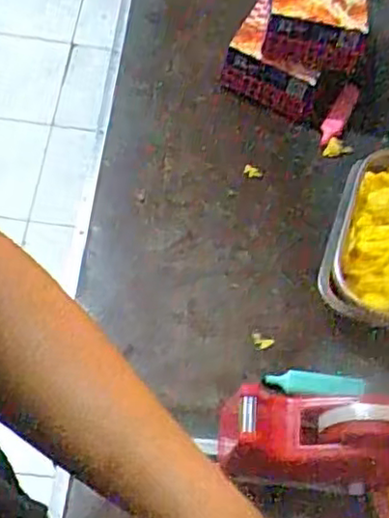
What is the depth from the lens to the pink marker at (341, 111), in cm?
80.7
